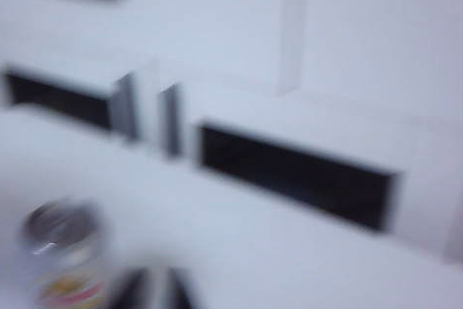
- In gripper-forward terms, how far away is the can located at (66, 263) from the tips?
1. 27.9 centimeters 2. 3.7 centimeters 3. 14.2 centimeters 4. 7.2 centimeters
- 3
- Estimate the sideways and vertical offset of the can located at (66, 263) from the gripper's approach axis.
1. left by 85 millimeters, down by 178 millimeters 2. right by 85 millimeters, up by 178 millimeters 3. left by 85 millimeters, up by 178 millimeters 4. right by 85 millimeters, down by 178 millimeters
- 1
